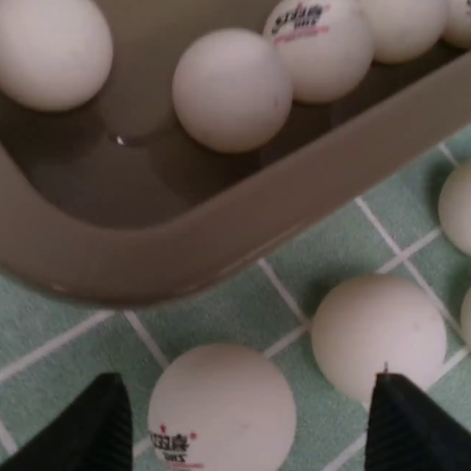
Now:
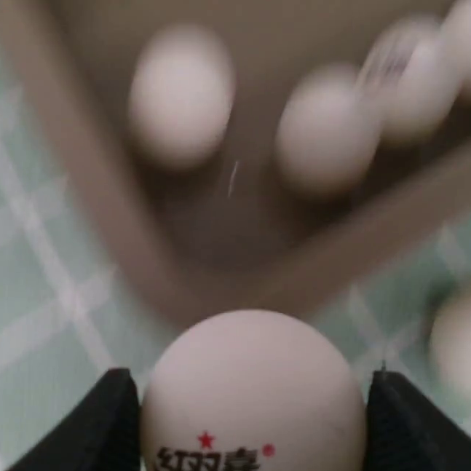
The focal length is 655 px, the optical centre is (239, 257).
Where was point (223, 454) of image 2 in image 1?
moved
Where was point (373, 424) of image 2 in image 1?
on the gripper
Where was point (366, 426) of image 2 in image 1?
on the gripper
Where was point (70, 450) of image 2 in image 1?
on the gripper
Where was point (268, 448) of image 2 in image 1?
moved
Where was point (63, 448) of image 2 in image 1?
on the gripper
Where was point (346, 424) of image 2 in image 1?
moved
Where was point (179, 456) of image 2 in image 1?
moved
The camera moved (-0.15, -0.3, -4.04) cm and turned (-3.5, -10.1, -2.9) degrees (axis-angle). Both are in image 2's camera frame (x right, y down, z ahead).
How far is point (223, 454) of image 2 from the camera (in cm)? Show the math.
Same point in image 1: it moved, so can't triangulate
Depth ≈ 10.1 cm
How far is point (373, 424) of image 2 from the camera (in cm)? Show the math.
Same point in image 1: it moves with the camera, so can't triangulate
Depth ≈ 11.0 cm
